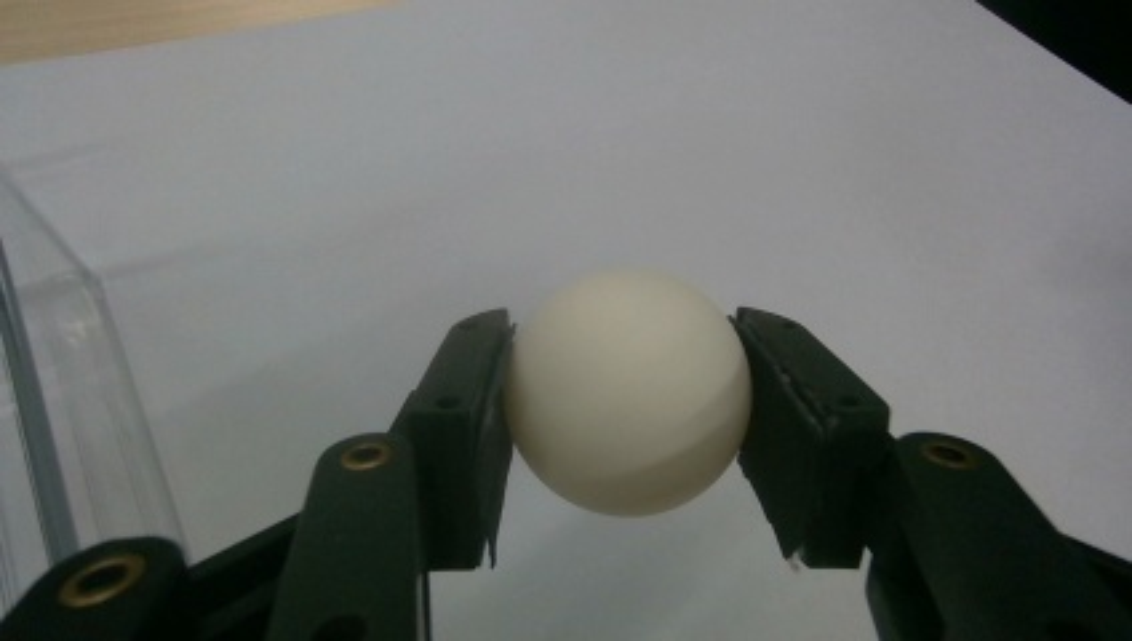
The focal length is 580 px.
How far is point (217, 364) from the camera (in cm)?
19.2
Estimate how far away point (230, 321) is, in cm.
20.0
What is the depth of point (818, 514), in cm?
7.0
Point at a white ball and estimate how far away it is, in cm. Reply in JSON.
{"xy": [626, 393], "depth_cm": 7.0}
